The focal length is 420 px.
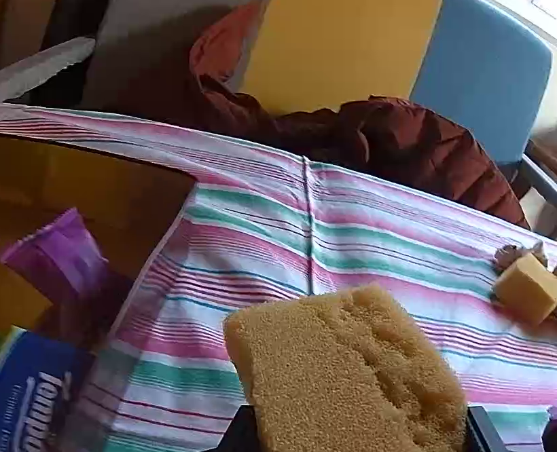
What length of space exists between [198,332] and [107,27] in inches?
36.23

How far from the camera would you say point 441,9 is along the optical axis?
871mm

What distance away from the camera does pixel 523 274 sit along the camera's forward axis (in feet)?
1.023

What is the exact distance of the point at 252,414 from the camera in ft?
0.330

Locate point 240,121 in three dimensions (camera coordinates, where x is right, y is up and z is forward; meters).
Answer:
(-0.065, 0.169, 0.657)

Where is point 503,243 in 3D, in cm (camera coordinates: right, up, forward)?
(25.9, -1.4, 43.5)

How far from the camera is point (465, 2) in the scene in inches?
34.33

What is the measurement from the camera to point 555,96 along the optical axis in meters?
1.215

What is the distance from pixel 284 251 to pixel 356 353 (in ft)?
0.599

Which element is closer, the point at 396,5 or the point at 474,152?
the point at 474,152

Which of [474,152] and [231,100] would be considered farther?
[231,100]

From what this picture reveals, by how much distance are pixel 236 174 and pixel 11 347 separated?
26.6 cm

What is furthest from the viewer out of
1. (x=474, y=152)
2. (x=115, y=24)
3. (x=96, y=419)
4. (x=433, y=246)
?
(x=115, y=24)

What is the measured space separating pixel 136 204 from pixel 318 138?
501 millimetres

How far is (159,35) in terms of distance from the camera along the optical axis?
0.872m

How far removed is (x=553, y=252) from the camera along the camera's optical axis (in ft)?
1.550

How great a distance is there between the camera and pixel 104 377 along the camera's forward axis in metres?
0.134

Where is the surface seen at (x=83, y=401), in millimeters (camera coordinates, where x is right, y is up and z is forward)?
(-64, -51, 112)

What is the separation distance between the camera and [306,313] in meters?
0.121

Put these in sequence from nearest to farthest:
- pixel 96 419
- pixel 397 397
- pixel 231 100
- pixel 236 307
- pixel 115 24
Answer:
pixel 397 397, pixel 96 419, pixel 236 307, pixel 231 100, pixel 115 24

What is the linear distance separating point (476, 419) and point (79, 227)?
0.651ft

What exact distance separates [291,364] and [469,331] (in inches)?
8.59

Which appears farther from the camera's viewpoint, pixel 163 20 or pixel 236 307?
pixel 163 20
